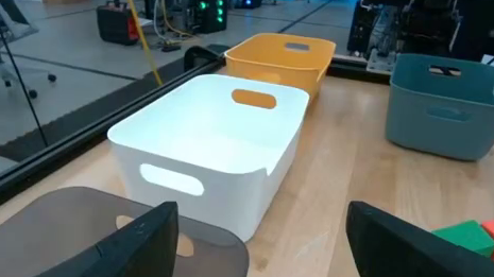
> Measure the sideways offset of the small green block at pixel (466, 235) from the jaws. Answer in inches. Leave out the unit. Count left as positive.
-7.2
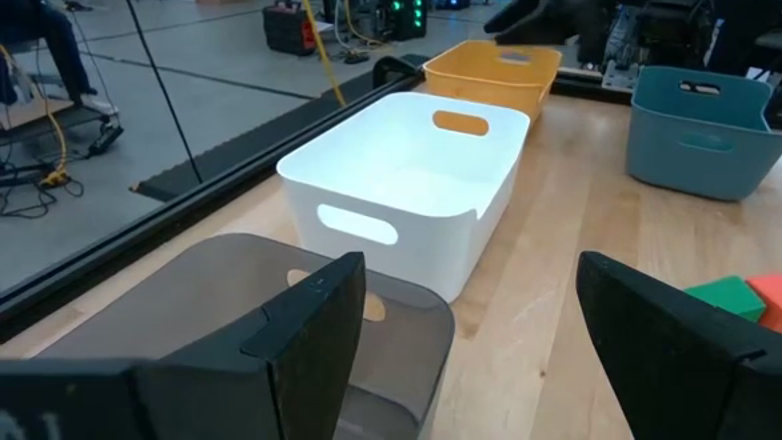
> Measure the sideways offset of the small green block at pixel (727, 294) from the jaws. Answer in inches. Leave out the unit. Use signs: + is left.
-7.2
